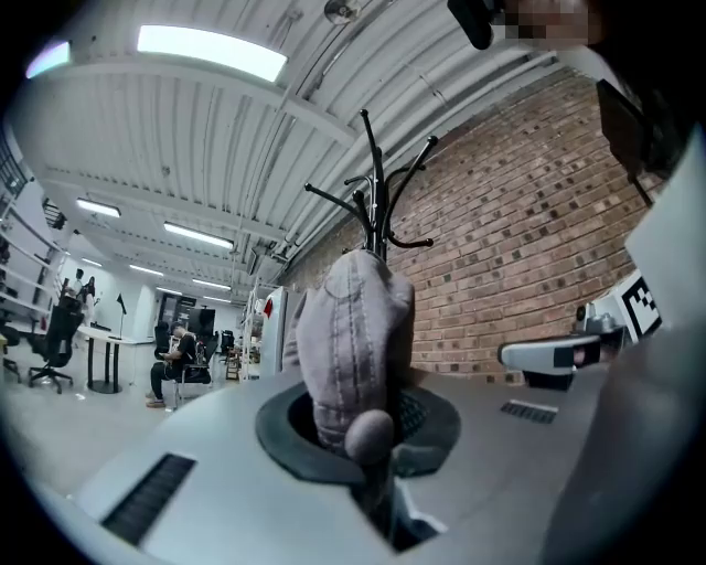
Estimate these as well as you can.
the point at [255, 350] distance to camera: 2570 mm
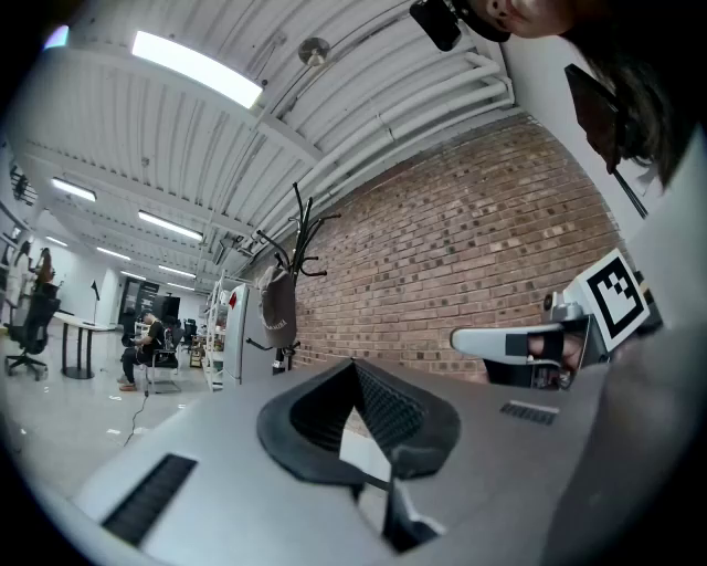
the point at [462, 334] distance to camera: 144 mm
